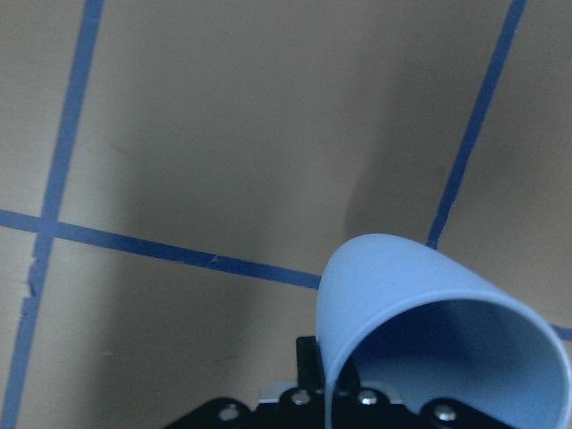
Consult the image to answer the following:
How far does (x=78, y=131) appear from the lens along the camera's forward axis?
23.4 centimetres

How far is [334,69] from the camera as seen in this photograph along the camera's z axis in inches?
9.69

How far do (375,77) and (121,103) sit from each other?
14.9cm

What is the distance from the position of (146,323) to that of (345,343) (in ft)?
0.556

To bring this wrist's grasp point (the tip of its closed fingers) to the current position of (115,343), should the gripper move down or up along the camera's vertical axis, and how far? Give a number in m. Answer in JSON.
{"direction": "down", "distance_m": 0.022}

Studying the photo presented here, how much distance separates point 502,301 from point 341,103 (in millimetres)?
151

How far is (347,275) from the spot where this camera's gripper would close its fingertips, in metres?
0.036

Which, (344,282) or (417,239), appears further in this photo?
(417,239)

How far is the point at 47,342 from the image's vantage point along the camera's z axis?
0.826 ft

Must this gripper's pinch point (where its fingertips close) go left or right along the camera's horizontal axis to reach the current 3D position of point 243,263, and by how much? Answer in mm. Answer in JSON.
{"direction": "left", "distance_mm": 40}

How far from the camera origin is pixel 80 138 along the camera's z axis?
9.24 inches

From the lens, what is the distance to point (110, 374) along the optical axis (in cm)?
26.0

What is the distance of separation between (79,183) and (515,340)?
233 mm

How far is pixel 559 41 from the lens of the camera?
0.262m

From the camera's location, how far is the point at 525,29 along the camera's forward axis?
25.8 cm

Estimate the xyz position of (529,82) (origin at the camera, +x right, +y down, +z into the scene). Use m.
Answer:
(0.154, -0.085, 0.264)

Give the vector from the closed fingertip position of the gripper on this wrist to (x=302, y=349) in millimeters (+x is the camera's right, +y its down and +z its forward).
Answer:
(-7, -10, -14)

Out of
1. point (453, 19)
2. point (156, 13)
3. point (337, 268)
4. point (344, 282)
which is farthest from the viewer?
point (453, 19)

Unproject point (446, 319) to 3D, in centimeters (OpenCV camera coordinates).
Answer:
(7.5, 4.9, 19.7)

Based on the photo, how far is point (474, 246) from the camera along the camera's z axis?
27.8 centimetres

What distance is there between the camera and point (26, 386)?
0.255 metres

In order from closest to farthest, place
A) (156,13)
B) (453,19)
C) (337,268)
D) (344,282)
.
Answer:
(344,282)
(337,268)
(156,13)
(453,19)

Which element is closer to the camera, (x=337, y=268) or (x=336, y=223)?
(x=337, y=268)

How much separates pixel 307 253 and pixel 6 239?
6.98 inches

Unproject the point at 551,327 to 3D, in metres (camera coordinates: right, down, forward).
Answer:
(0.189, 0.080, 0.297)

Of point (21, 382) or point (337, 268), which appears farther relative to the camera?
point (21, 382)

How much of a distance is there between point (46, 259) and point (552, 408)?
257mm
